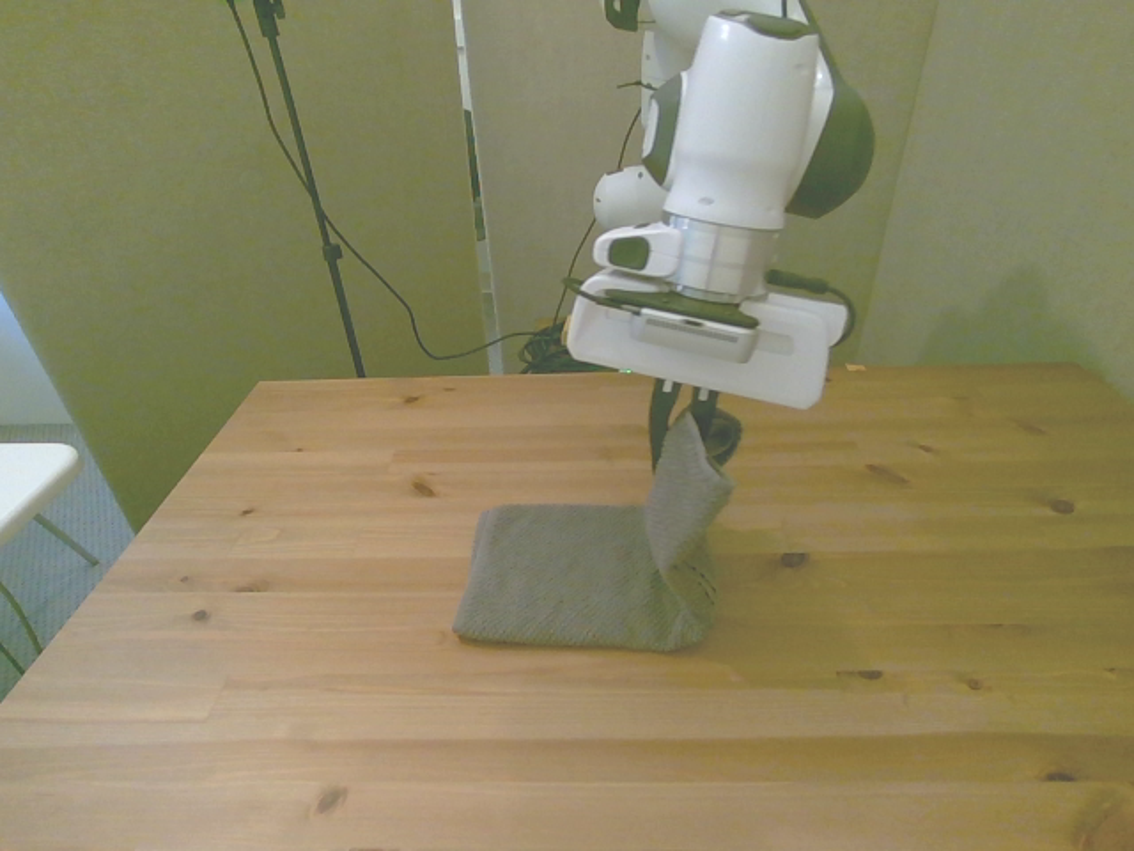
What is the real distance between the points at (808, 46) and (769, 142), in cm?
6.1
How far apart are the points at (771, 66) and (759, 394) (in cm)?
22.4
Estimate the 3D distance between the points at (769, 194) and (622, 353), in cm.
15.8
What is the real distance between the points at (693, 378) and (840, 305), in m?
0.12
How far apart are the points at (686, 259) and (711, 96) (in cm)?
10.4
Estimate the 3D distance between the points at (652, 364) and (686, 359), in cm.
2.7
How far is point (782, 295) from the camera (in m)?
0.52
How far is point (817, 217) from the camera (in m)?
0.58
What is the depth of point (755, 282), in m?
0.49
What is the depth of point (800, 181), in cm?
54.7
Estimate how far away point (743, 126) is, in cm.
44.8
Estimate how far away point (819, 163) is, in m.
0.54
